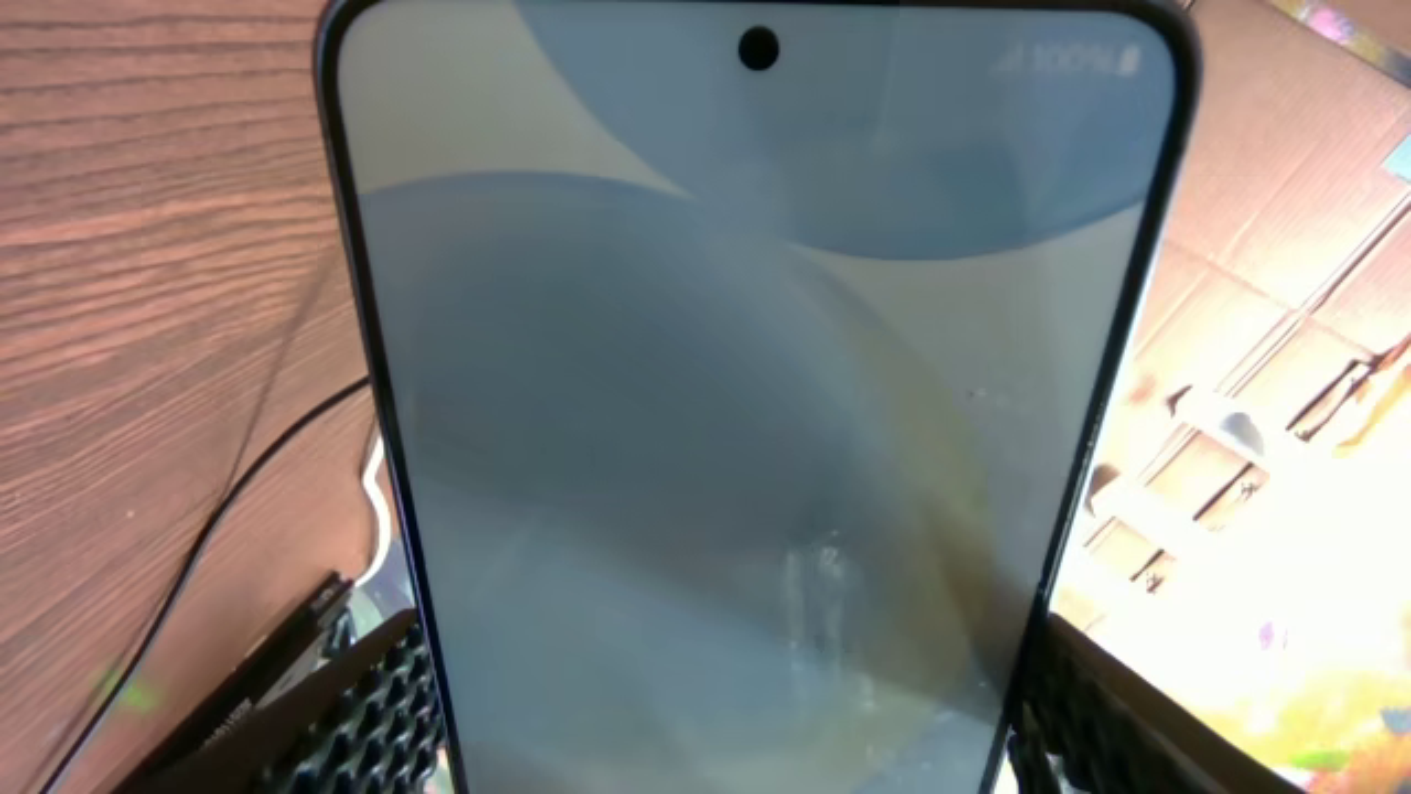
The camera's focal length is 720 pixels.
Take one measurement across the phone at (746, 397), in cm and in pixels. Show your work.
True span ≈ 7.5 cm
Endpoints: (378, 397), (1105, 397)
Span in pixels = 1105 − 378 = 727 px
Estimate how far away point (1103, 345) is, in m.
0.071
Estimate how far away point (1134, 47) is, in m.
0.060
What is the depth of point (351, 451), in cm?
49.1
